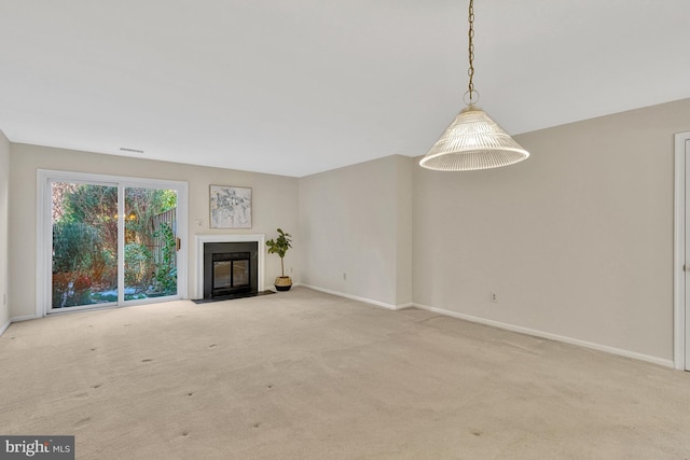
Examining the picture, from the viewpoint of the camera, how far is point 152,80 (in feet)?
8.37

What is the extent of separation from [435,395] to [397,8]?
2548 millimetres

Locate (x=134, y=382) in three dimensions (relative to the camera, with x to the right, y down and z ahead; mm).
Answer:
(-1705, 1238, 2629)

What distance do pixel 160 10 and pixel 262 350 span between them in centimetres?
289

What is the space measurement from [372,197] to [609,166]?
3.12 meters

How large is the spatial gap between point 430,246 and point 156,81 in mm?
3957

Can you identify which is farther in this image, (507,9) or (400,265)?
(400,265)

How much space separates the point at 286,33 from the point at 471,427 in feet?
8.82

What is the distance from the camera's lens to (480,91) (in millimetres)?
2760

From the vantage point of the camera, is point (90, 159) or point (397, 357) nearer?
point (397, 357)

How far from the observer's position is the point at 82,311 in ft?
16.2

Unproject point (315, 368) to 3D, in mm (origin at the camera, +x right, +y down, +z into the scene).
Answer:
(-264, 1237, 2891)

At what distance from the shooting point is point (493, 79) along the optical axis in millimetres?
2547

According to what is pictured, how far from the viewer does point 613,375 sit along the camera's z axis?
9.07 ft

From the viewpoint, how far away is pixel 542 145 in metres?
3.78

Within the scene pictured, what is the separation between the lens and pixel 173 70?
2.39 metres

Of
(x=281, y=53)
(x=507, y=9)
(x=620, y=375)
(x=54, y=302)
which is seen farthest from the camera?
(x=54, y=302)

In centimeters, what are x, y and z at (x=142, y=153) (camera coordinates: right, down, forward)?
(-312, -118, 502)

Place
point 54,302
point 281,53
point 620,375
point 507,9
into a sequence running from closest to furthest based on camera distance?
1. point 507,9
2. point 281,53
3. point 620,375
4. point 54,302

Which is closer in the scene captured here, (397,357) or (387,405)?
(387,405)

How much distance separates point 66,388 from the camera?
2.53m

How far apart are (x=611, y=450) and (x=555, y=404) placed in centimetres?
47

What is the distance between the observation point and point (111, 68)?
2.37 m
